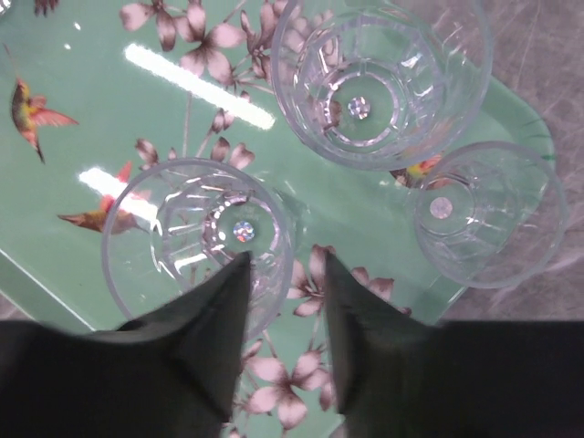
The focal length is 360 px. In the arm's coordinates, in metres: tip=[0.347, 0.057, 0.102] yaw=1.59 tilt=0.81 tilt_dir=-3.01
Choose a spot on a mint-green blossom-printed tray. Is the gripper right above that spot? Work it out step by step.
Mint-green blossom-printed tray: pixel (96, 61)
Spot straight below the gripper: (307, 236)
Error right in the image ≈ -0.143 m
Error up in the image ≈ 0.117 m
Image right, in the arm's axes = (cos(yaw), sin(yaw)) = (cos(1.59), sin(1.59)) = (-0.019, 1.000)
Image up, in the arm's axes = (-sin(yaw), cos(yaw)) = (-1.000, -0.019)
Move = error right × image right + error up × image up = -0.143 × (-0.019, 1.000) + 0.117 × (-1.000, -0.019) = (-0.114, -0.145) m
Target = tip + move = (0.347, 0.057) + (-0.114, -0.145) = (0.233, -0.088) m
Length of the move = √((-0.114)² + (-0.145)²) = 0.184 m
Lined up (within 0.02 m)? 0.184 ≥ 0.02, so no
